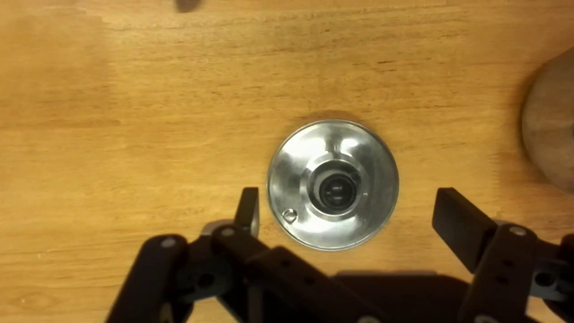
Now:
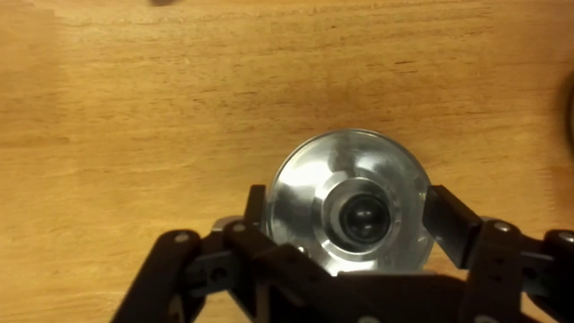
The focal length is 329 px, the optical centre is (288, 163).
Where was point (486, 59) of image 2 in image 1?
[457, 59]
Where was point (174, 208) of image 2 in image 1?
[198, 176]
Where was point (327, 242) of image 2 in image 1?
[310, 205]
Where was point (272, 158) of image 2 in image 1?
[273, 140]
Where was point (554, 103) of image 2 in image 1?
[513, 99]
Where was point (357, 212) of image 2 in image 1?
[332, 187]
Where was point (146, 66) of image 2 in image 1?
[175, 64]
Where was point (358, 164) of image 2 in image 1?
[338, 149]
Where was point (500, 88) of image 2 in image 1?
[467, 85]
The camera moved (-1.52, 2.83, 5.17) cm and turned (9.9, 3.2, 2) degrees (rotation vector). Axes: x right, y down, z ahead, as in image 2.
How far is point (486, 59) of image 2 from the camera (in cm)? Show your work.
In image 1: (457, 59)
Lens distortion: small
Without the rotation = (457, 59) rotated by (-9.9, -3.2, -2) degrees = (426, 116)
Disparity in x = 426 − 486 = -60 px
Pixels from centre = 426 − 288 = 138 px
Depth = (focal length × move right − pixels from centre × move ahead) ÷ disparity = (329 × (-1.52) − 138 × 5.17) ÷ (-60) = (-500.08 − 713.46) ÷ (-60) = -1213.54 ÷ (-60) = 20.2 cm
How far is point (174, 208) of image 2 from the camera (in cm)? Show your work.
In image 1: (198, 176)
Lens distortion: small
Without the rotation = (198, 176) rotated by (-9.9, -3.2, -2) degrees = (177, 238)
Disparity in y = 238 − 208 = 30 px
Pixels from centre = 238 − 163 = 75 px
Depth = (focal length × move down − pixels from centre × move ahead) ÷ disparity = (329 × 2.83 − 75 × 5.17) ÷ 30 = (931.07 − 387.75) ÷ 30 = 543.32 ÷ 30 = 18.1 cm
